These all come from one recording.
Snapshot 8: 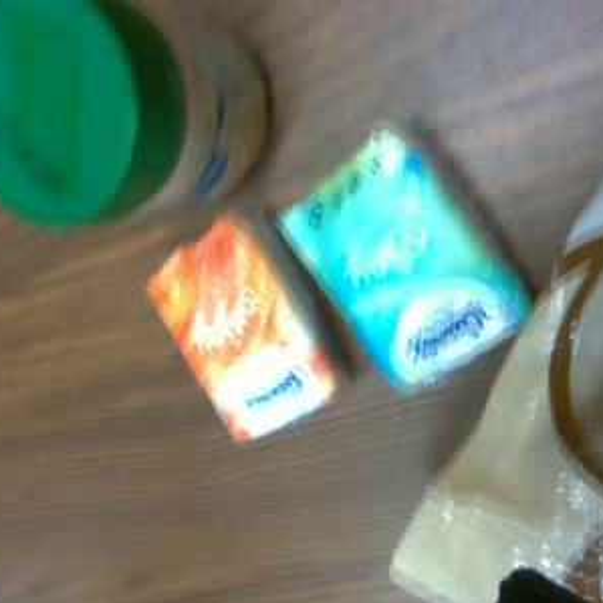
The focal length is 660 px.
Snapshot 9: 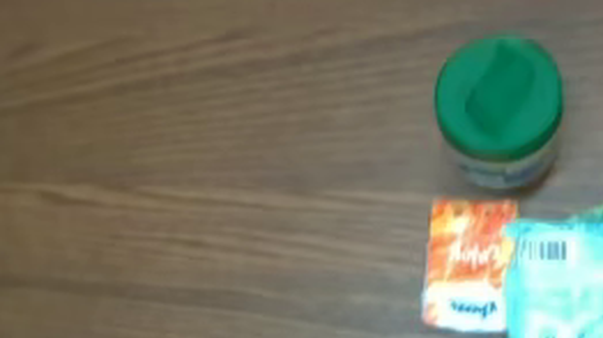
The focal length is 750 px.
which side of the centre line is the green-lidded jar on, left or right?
Right.
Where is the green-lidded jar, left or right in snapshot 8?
Left.
